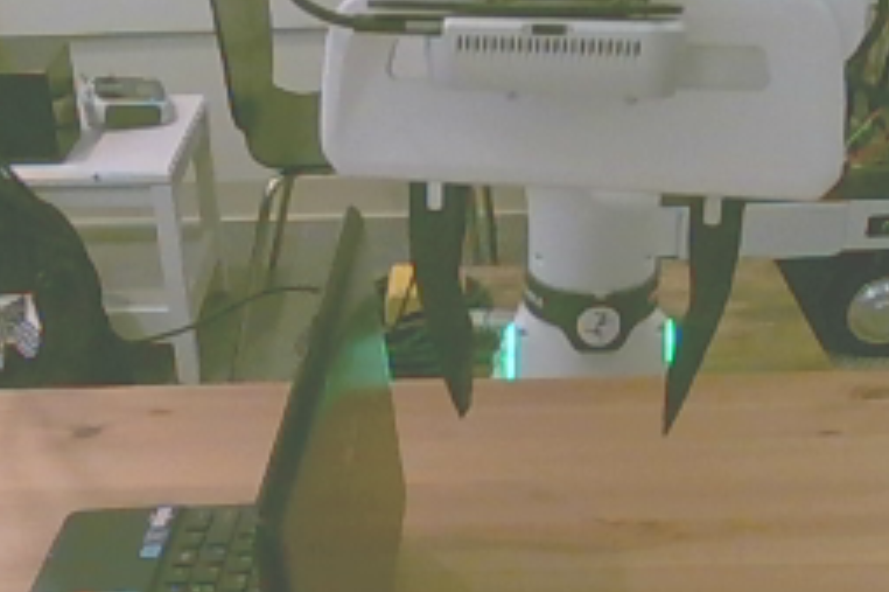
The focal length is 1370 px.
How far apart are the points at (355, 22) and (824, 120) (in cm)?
17.6
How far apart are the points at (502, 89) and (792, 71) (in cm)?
10.5
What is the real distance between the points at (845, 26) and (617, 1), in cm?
8.0
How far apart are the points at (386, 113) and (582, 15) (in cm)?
8.7
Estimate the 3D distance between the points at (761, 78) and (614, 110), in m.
0.053
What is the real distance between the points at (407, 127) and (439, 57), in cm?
2.9
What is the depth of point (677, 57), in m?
0.499
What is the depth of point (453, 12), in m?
0.506
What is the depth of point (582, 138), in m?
0.516
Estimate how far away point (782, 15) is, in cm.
48.1
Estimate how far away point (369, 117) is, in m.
0.536
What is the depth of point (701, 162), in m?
0.507
